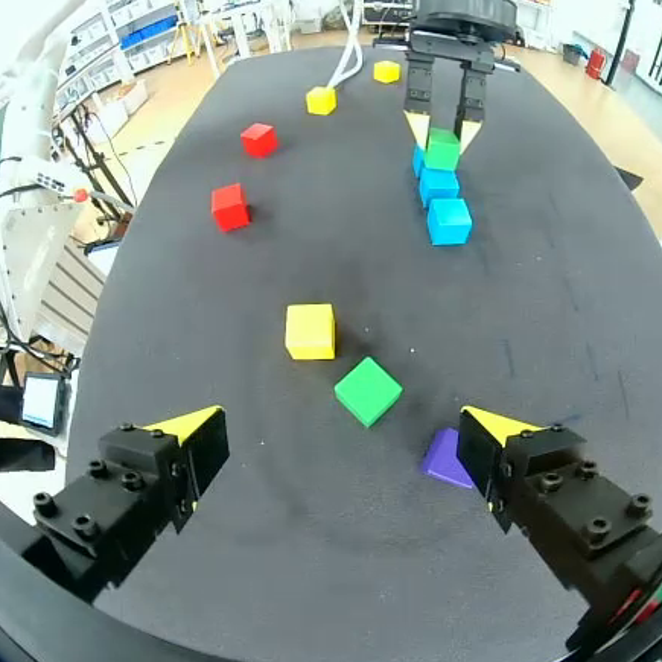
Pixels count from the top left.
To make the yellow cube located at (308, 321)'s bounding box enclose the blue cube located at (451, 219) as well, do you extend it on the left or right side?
right
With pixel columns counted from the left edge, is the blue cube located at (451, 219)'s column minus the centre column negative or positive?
positive
